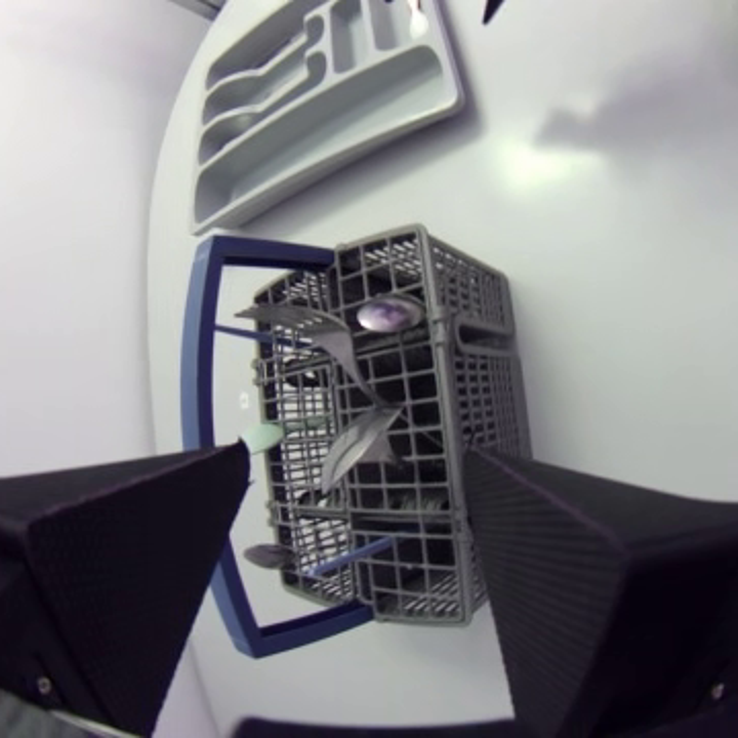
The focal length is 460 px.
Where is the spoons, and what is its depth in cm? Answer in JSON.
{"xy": [384, 310], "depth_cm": 23.0}
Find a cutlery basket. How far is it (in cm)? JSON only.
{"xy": [484, 370], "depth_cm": 27.3}
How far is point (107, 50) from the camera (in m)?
0.750
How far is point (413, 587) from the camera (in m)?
0.233
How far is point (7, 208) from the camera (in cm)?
55.1
